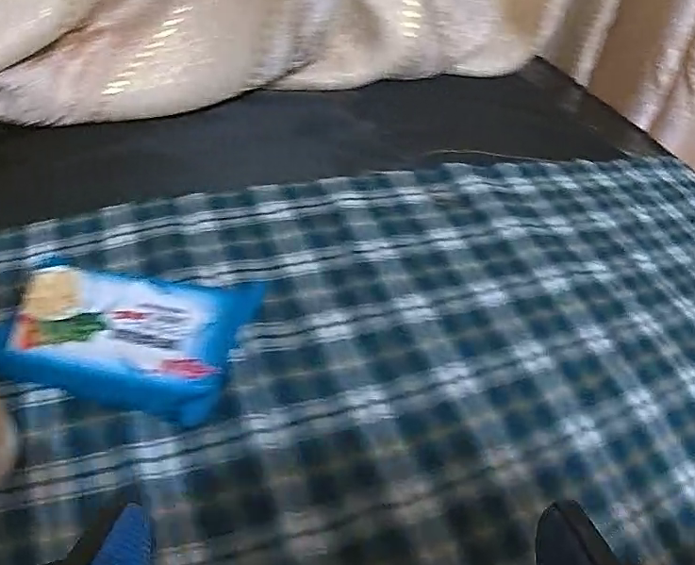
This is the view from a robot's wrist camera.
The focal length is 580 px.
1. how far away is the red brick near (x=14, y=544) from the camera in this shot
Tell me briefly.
No red brick in view, so I can't say.
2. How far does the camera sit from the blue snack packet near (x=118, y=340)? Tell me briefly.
The blue snack packet near (x=118, y=340) sits about 18.4 centimetres away.
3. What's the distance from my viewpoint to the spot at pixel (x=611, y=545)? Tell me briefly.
The camera is 17.4 centimetres from the spot at pixel (x=611, y=545).
